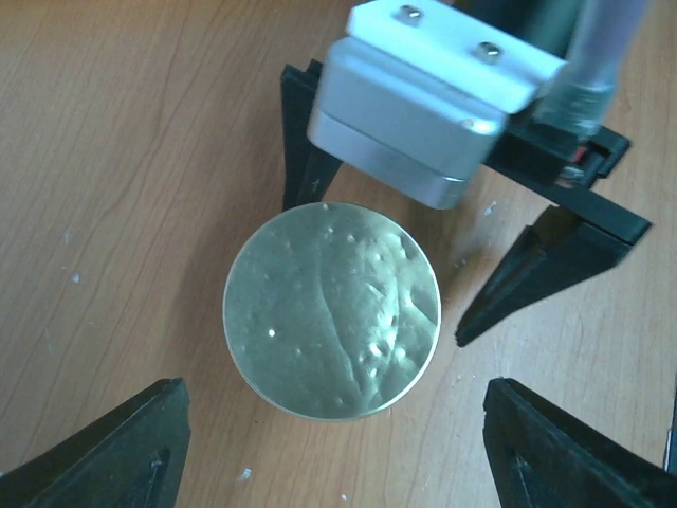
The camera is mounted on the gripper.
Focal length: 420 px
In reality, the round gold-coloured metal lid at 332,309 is 81 mm wide.
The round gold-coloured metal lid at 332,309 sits 156 mm from the camera.
